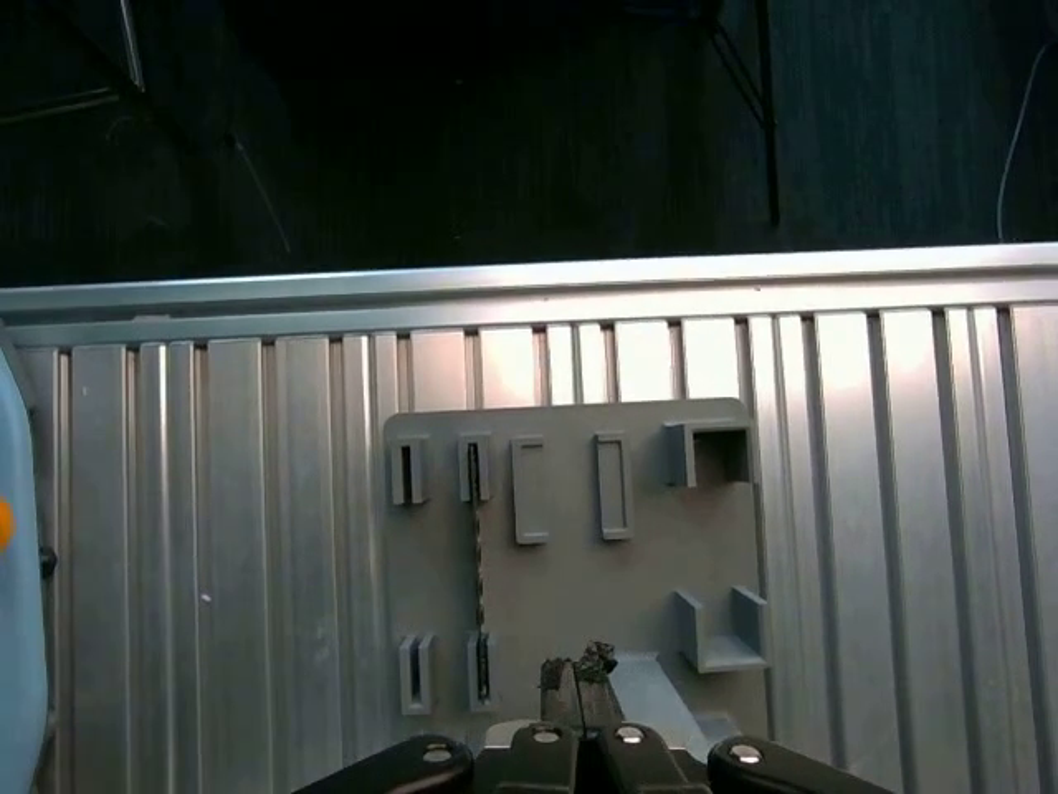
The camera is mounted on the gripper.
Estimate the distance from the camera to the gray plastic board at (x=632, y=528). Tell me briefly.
361mm.
